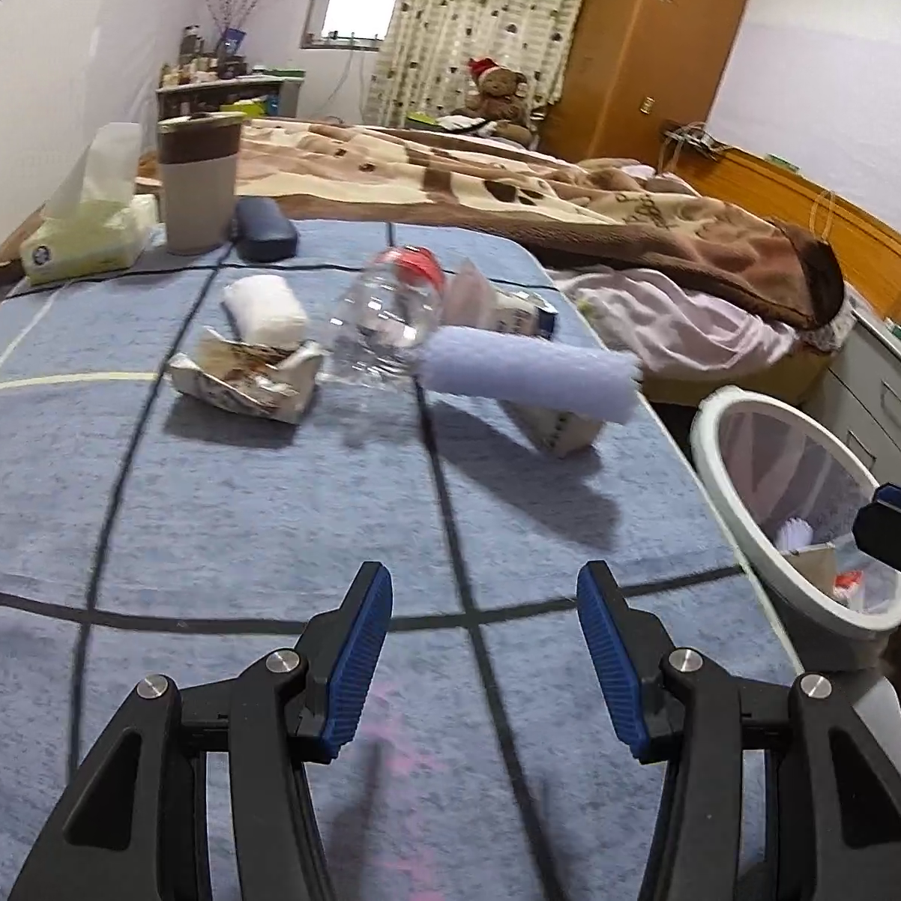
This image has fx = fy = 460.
longest side of the white foam roll @ (465,361) (centimeters): 11
width (the white foam roll @ (465,361)) (centimeters): 3
farther item, the white foam roll @ (465,361) vs the white trash bin @ (770,465): white trash bin
3D distance between the tissue box @ (120,232) and the white trash bin @ (770,465) (centimeters): 67
